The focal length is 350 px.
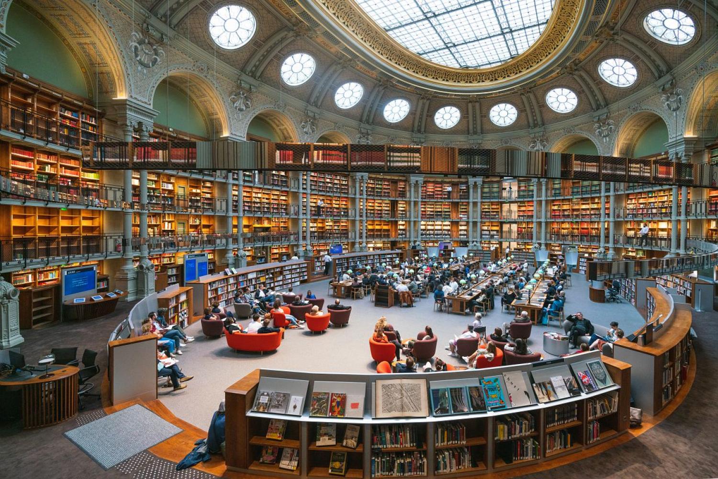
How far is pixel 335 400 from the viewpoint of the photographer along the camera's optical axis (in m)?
3.99

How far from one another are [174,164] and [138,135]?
708 cm

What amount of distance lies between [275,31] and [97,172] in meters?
10.5

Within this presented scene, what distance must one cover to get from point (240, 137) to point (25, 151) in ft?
30.9

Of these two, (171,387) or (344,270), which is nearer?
(171,387)

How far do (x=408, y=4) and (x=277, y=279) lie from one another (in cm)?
1480

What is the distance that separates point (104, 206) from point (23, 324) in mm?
4618

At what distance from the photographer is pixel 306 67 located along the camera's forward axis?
20.8 metres

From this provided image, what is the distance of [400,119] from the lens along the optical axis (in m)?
27.4

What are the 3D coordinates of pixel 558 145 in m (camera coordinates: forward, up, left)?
(26.45, 7.01, -14.86)

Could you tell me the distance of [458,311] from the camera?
1220 centimetres

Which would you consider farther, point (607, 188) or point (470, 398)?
point (607, 188)

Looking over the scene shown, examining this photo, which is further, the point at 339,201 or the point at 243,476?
the point at 339,201

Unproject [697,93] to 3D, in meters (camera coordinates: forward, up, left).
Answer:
(16.61, 6.82, -15.85)

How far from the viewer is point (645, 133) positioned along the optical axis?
21.8m

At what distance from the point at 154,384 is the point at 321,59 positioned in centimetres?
1942

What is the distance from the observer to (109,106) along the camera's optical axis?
13.3 meters

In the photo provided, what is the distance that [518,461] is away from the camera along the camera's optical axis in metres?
4.14

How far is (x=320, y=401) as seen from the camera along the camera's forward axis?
399 cm

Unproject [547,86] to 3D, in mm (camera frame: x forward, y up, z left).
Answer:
(23719, 10221, -12589)

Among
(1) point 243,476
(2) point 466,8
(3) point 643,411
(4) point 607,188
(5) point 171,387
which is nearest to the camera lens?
(1) point 243,476

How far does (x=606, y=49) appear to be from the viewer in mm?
18719

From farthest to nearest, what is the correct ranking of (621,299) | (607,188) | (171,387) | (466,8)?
(607,188) > (466,8) > (621,299) > (171,387)
